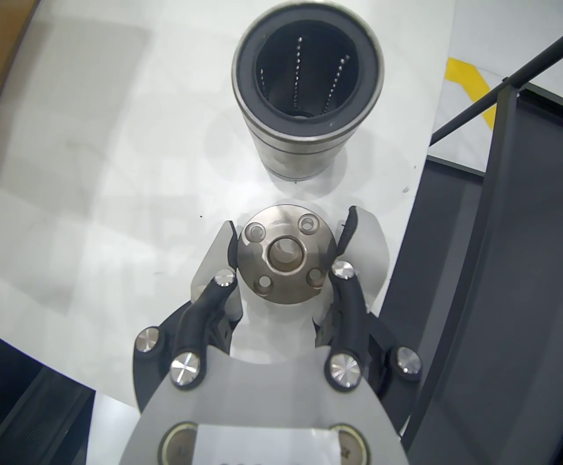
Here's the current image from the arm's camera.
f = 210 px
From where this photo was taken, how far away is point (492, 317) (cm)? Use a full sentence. Relative to the camera, point (492, 317) sits at a depth of 29.9cm.
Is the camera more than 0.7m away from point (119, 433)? no
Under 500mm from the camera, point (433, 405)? yes
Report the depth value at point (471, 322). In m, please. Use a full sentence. Point (471, 322) has a depth from the camera of 0.304m.
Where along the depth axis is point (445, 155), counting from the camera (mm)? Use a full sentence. Looking through the camera, point (445, 155) is about 720mm away.
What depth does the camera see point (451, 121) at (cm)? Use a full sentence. Point (451, 121) has a depth from the camera of 47.3cm.
